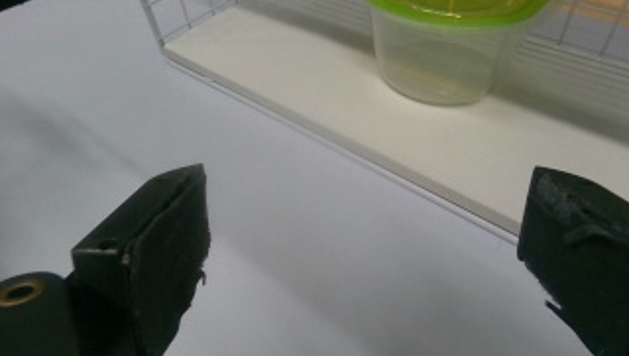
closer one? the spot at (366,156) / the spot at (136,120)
The spot at (366,156) is closer to the camera.
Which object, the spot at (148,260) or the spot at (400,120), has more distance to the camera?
The spot at (400,120) is further away.
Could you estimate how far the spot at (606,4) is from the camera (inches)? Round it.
Depth: 14 inches.
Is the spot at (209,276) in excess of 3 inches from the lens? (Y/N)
Y.
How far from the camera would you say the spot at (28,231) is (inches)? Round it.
Estimated at 9 inches.
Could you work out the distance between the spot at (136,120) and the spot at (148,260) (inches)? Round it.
My estimate is 10 inches.
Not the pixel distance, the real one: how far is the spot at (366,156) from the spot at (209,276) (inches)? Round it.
Approximately 4 inches.
